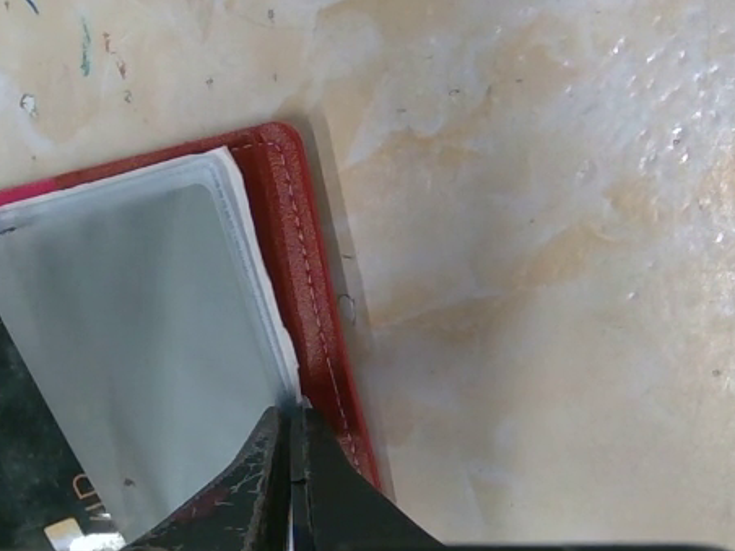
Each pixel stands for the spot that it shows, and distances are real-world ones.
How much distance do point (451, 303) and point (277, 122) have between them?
50mm

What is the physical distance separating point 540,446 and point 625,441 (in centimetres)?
1.6

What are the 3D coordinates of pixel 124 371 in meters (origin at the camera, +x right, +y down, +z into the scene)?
(-0.056, 0.022, 0.158)

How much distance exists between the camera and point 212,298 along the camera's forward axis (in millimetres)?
150

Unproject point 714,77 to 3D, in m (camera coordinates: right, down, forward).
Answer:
(0.057, -0.033, 0.123)

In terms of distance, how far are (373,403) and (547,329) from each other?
0.040 metres

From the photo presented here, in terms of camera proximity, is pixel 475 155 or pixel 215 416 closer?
pixel 475 155

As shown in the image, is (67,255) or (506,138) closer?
(506,138)

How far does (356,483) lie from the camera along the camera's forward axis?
0.323 feet

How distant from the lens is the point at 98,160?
6.04 inches

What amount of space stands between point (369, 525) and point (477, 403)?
0.217 ft

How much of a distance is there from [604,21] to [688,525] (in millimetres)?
97

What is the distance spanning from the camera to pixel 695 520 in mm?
140

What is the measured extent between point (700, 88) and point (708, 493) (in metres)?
0.076

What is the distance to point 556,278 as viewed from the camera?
0.136 meters

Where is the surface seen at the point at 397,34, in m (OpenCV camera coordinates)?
(0.005, -0.044, 0.133)

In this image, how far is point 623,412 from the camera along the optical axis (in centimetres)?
13.9

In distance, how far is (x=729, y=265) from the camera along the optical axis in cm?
12.8

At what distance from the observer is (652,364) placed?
0.135 m

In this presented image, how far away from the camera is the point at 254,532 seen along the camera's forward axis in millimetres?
80

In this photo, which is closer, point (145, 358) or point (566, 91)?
point (566, 91)
